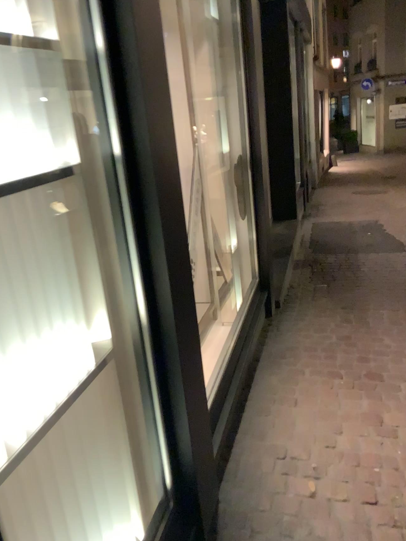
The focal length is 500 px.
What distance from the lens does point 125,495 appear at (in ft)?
6.71

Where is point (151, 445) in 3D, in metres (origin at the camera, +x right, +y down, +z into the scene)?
(-0.17, 0.56, 1.60)

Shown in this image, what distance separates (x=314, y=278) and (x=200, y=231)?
146 centimetres

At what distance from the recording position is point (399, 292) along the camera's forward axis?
410cm

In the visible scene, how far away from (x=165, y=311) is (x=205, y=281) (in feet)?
7.12

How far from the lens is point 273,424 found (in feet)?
7.76

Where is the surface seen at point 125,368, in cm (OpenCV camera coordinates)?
(-24, 30, 154)

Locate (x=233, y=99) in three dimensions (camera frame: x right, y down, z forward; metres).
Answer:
(0.20, -1.12, 3.25)

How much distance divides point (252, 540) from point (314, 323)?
2.03m

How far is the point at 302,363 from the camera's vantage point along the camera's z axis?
296cm

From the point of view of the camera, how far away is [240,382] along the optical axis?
2.69m

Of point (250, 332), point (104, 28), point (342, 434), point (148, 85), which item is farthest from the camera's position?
point (250, 332)

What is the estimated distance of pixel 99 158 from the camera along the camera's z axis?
54.4 inches

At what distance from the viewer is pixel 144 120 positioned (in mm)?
1313

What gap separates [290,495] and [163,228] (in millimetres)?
1169

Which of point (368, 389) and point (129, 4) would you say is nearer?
point (129, 4)

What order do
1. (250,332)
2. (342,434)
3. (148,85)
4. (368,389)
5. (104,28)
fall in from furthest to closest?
1. (250,332)
2. (368,389)
3. (342,434)
4. (148,85)
5. (104,28)

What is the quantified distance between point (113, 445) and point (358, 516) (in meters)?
1.04

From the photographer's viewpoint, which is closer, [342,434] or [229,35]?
[342,434]

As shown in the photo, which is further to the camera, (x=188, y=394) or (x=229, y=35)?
(x=229, y=35)

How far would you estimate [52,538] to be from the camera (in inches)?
71.5

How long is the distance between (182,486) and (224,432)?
713 mm

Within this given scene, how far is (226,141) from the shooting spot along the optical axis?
341 cm
